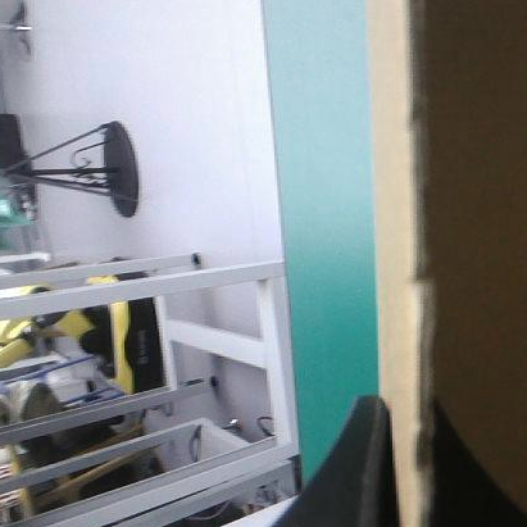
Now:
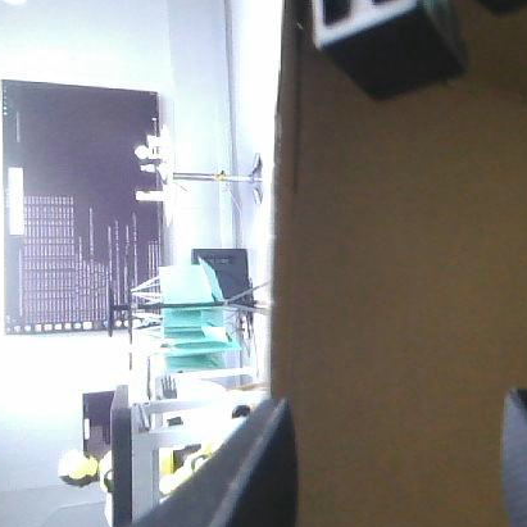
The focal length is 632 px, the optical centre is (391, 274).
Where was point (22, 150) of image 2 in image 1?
out of view
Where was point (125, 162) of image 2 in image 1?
out of view
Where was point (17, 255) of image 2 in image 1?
out of view
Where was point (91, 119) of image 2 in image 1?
out of view
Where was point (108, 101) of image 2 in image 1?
out of view
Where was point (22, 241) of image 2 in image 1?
out of view
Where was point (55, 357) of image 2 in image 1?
out of view
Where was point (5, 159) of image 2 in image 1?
out of view
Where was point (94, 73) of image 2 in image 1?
out of view
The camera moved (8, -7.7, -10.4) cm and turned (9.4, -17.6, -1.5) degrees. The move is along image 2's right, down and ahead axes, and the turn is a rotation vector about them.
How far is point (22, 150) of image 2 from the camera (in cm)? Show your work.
In image 1: out of view, so can't triangulate
Depth by eye ~ 396.0 cm
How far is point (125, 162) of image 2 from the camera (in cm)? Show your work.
In image 1: out of view, so can't triangulate
Depth by eye ~ 417.8 cm
